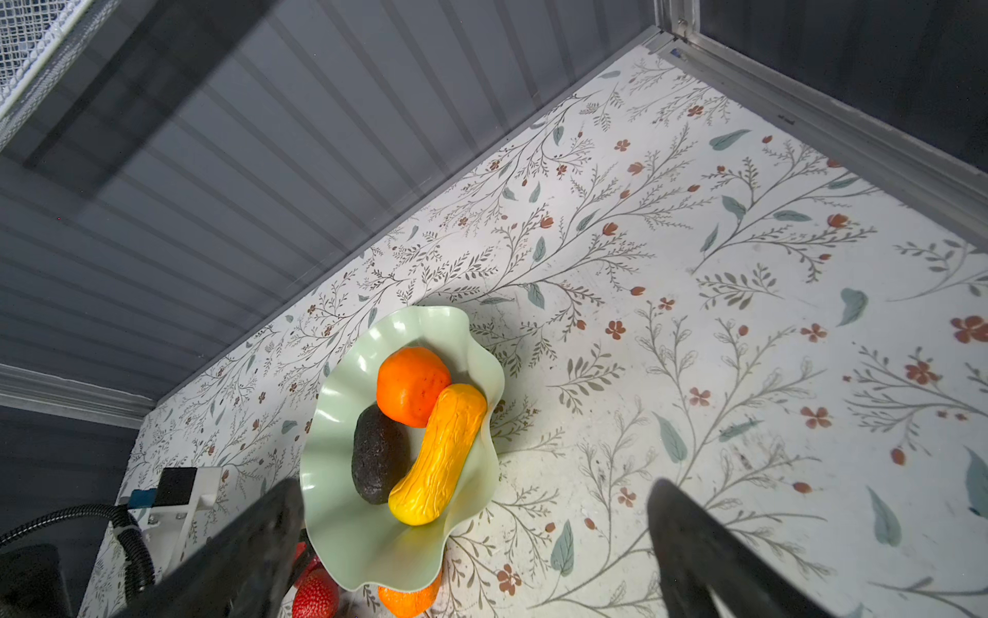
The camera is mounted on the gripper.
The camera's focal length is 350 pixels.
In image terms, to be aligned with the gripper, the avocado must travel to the right.
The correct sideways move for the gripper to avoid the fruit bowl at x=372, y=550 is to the right.
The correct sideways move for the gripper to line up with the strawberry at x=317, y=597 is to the left.
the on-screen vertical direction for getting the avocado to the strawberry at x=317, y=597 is down
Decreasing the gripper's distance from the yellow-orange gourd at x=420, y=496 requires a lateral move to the left.
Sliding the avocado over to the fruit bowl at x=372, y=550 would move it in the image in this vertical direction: down.
